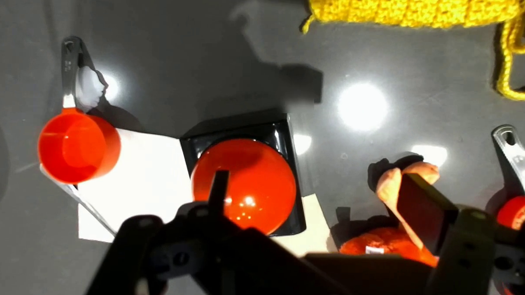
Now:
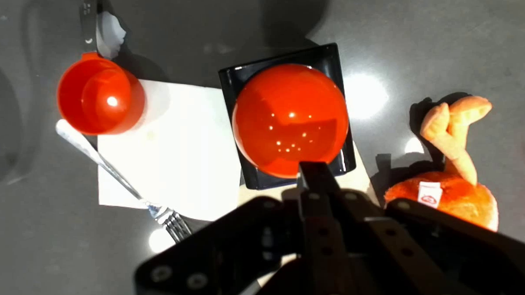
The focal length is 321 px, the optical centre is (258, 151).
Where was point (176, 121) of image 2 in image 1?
[151, 168]
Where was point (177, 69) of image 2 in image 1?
[152, 121]
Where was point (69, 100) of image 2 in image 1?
[48, 150]
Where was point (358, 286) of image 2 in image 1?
on the gripper
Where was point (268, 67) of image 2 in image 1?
[224, 140]
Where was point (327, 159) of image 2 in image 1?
[273, 228]
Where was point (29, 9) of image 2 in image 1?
[17, 61]
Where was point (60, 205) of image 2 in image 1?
[43, 236]
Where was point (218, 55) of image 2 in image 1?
[189, 110]
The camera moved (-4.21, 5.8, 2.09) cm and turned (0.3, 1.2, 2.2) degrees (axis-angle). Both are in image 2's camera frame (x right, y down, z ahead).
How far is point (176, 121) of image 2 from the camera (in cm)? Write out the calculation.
Match in image 1: (151, 168)
Lens distortion: small
Corrected for the turn = (151, 168) rotated by (-0.3, -1.2, -2.2) degrees = (144, 174)
Shift in y = 174 − 121 = 53 px
Pixels from centre = 174 − 151 = 23 px
Depth = (focal length × move down − pixels from centre × move ahead) ÷ shift = (321 × 5.8 − 23 × 2.09) ÷ 53 = (1861.8 − 48.07) ÷ 53 = 1813.73 ÷ 53 = 34.2 cm
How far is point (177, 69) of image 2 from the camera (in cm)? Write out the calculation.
Match in image 1: (152, 121)
Lens distortion: small
Corrected for the turn = (152, 121) rotated by (-0.3, -1.2, -2.2) degrees = (143, 127)
Shift in y = 127 − 69 = 58 px
Pixels from centre = 127 − 151 = -24 px
Depth = (focal length × move down − pixels from centre × move ahead) ÷ shift = (321 × 5.8 − (-24) × 2.09) ÷ 58 = (1861.8 − (-50.16)) ÷ 58 = 1911.96 ÷ 58 = 33.0 cm
